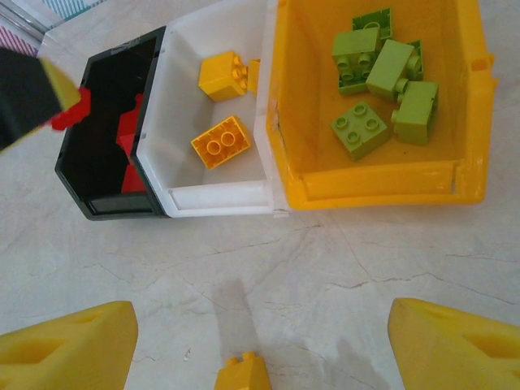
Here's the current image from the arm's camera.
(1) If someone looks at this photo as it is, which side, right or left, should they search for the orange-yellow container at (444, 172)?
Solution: right
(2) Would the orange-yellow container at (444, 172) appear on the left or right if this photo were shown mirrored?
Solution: left
